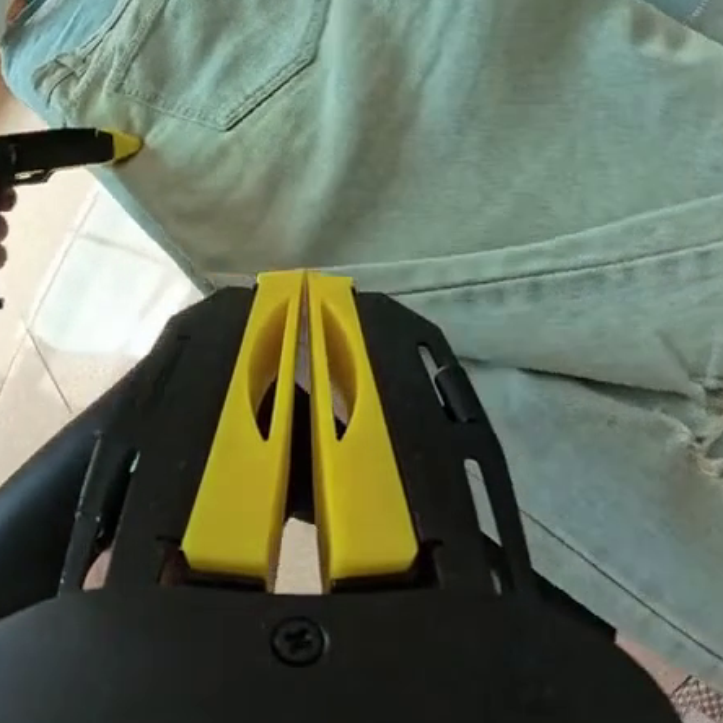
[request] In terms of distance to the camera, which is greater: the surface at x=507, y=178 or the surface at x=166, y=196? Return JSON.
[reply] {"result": "surface at x=166, y=196"}
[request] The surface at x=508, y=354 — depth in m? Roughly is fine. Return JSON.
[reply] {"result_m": 0.24}
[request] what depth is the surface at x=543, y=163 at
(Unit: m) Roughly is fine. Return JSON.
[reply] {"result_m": 0.24}
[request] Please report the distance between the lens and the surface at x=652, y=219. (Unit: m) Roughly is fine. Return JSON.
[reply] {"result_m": 0.21}
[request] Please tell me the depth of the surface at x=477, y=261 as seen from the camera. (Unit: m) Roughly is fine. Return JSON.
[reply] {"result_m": 0.25}
